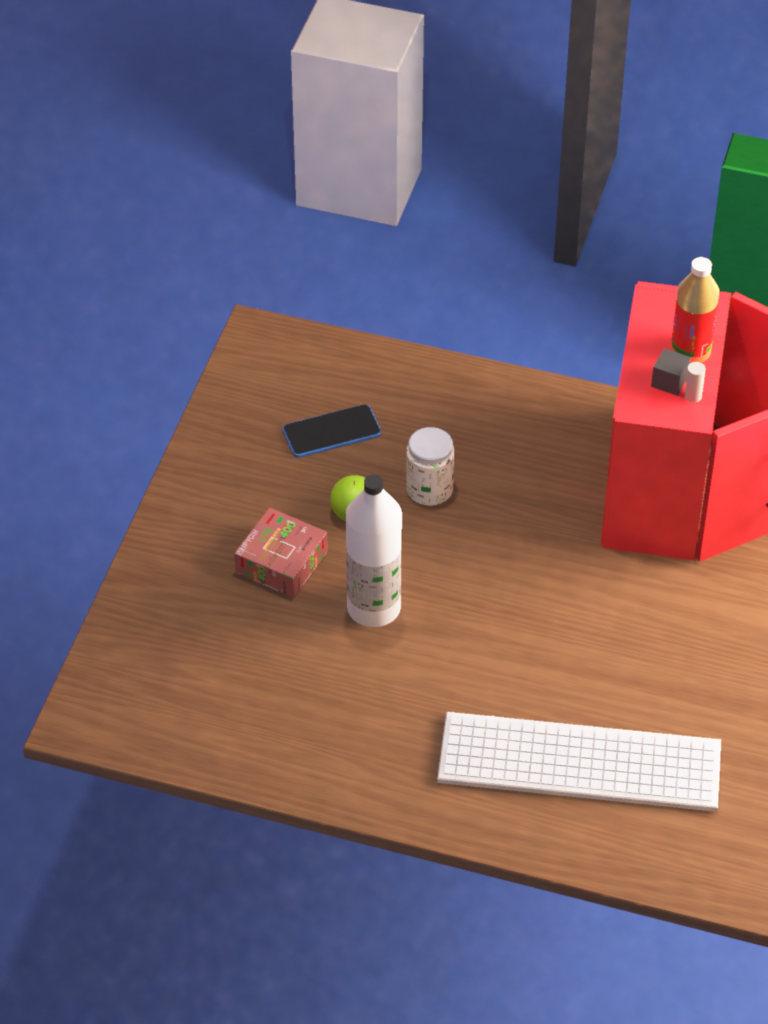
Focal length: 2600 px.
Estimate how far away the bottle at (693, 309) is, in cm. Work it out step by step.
Physical size: about 6.3 cm
Edge pixels: (675, 307), (715, 312)
Size in pixels = sqrt((715 - 675)^2 + (312 - 307)^2) = 40 px
Depth = focal length * physical size / size in pixels = 2600 * 6.3 / 40 = 409.5 cm
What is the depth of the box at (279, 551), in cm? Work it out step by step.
Physical size: about 12.4 cm
Edge pixels: (247, 537), (315, 567)
Size in pixels = sqrt((315 - 247)^2 + (567 - 537)^2) = 74 px
Depth = focal length * physical size / size in pixels = 2600 * 12.4 / 74 = 435.7 cm
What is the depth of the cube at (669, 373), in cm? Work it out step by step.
Physical size: about 6.4 cm
Edge pixels: (664, 390), (676, 352)
Size in pixels = sqrt((676 - 664)^2 + (390 - 352)^2) = 40 px
Depth = focal length * physical size / size in pixels = 2600 * 6.4 / 40 = 416.0 cm
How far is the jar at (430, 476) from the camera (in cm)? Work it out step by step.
Physical size: about 13.4 cm
Edge pixels: (430, 427), (430, 504)
Size in pixels = 504 - 427 = 77 px
Depth = focal length * physical size / size in pixels = 2600 * 13.4 / 77 = 452.5 cm
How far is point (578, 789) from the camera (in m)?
4.031
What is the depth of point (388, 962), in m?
4.870
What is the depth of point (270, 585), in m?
4.304
